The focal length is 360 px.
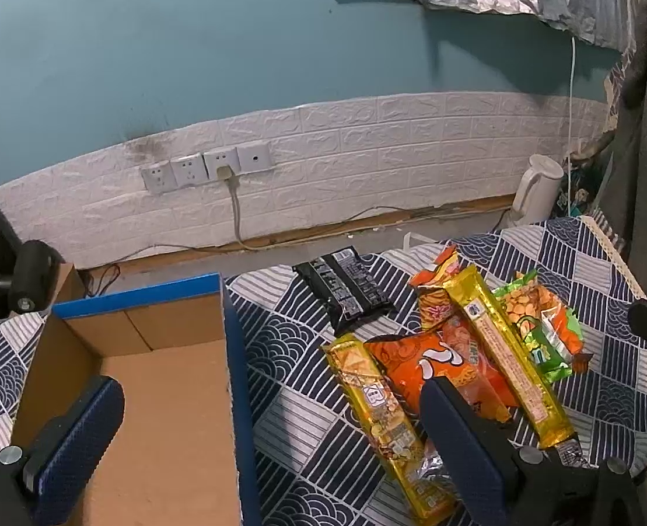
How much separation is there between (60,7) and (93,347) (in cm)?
70.8

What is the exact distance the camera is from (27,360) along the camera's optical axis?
385mm

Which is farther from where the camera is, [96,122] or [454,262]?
[96,122]

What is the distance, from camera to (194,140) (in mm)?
787

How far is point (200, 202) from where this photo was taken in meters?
0.913

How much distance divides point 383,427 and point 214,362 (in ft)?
0.692

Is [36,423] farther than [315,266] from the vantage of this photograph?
No

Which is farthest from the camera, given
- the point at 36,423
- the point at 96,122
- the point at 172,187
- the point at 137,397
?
the point at 172,187

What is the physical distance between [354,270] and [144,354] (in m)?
0.289

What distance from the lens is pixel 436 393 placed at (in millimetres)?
100

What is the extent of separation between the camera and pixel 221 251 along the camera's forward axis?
1.034 m

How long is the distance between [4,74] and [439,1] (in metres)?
1.007

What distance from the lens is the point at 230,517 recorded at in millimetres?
271

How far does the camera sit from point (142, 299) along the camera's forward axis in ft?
1.148

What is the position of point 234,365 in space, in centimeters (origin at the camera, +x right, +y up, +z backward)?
(-7.7, -9.1, -30.0)

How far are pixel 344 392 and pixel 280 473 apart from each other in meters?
0.105

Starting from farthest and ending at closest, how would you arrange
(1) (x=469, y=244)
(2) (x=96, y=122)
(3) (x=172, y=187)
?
(3) (x=172, y=187), (2) (x=96, y=122), (1) (x=469, y=244)

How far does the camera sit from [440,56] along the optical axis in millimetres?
752

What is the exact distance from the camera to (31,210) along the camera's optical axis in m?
0.771

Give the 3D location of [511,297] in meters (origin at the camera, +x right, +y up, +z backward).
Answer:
(0.223, -0.038, -0.378)

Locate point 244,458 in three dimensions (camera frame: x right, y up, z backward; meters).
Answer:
(-0.058, -0.153, -0.244)

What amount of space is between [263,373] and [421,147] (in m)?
0.784

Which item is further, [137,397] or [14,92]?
[14,92]
